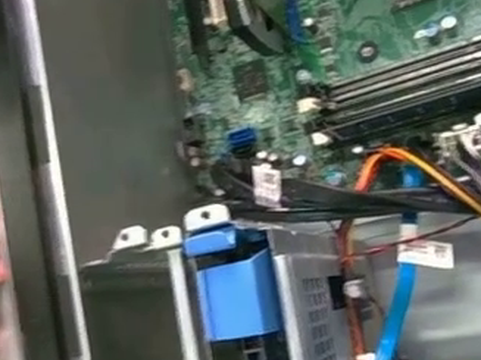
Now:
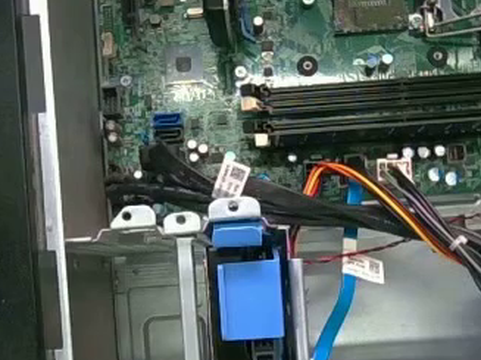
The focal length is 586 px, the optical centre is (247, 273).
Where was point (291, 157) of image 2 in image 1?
[357, 149]
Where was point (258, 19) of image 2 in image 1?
[308, 20]
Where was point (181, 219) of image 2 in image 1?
[165, 233]
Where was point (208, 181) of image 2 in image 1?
[248, 189]
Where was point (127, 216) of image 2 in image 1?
[125, 237]
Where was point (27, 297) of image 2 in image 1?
[47, 315]
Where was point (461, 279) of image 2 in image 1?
out of view
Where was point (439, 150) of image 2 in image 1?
out of view
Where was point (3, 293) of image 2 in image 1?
[32, 313]
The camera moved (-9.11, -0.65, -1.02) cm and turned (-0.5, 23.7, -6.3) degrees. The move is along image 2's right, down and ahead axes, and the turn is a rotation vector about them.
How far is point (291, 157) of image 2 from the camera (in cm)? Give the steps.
In image 1: (357, 149)
Lens distortion: small
Without the rotation = (357, 149) rotated by (0.5, -23.7, 6.3) degrees = (125, 142)
Parallax in x = 125 − 291 = -166 px
Pixels from centre = 125 − 247 = -122 px
Depth = (focal length × move right − pixels from centre × move ahead) ÷ parallax = (586 × (-9.11) − (-122) × (-1.02)) ÷ (-166) = (-5338.46 − 124.44) ÷ (-166) = -5462.9 ÷ (-166) = 32.9 cm
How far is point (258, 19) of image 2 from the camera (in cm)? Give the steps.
In image 1: (308, 20)
Lens distortion: small
Without the rotation = (308, 20) rotated by (0.5, -23.7, 6.3) degrees = (89, 0)
Parallax in x = 89 − 258 = -169 px
Pixels from centre = 89 − 247 = -158 px
Depth = (focal length × move right − pixels from centre × move ahead) ÷ parallax = (586 × (-9.11) − (-158) × (-1.02)) ÷ (-169) = (-5338.46 − 161.16) ÷ (-169) = -5499.62 ÷ (-169) = 32.5 cm
